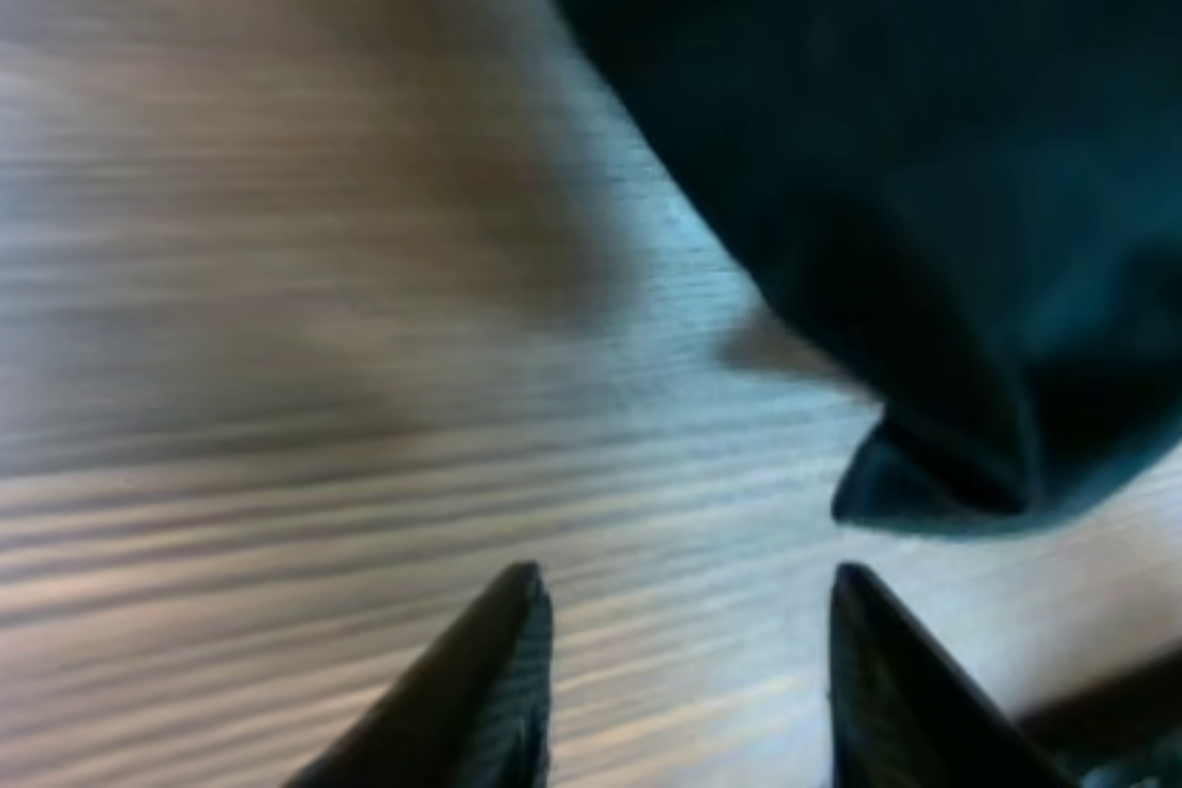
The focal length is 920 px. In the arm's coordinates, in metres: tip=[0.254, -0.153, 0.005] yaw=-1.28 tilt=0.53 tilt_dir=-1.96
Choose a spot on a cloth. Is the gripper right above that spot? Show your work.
Cloth: pixel (1055, 35)
Where the gripper would land: (613, 451)
Gap right in the picture ≈ 0.050 m
Gap up in the picture ≈ 0.044 m
Picture right, in the arm's axes = (cos(yaw), sin(yaw)) = (cos(-1.28), sin(-1.28)) = (0.287, -0.958)
Picture up, in the arm's axes = (-sin(yaw), cos(yaw)) = (0.958, 0.287)
Move = gap right · picture right + gap up · picture up = 0.050 · (0.287, -0.958) + 0.044 · (0.958, 0.287) = (0.057, -0.035) m
Goal = tip + move = (0.254, -0.153) + (0.057, -0.035) = (0.311, -0.188) m
Length of the move = √(0.057² + (-0.035)²) = 0.067 m
Lined up (within 0.02 m)? 0.067 ≥ 0.02, so no
